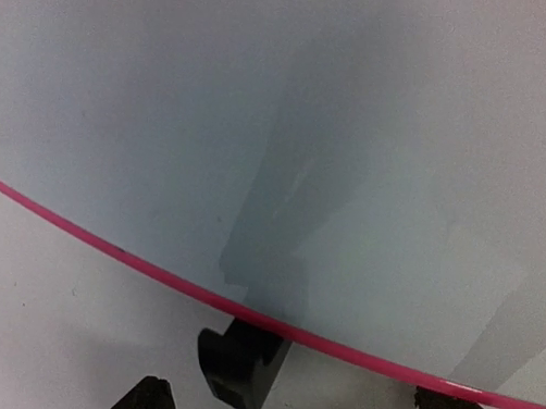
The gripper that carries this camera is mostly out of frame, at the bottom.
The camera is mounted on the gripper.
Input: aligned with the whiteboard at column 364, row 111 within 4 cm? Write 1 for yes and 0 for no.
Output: 0
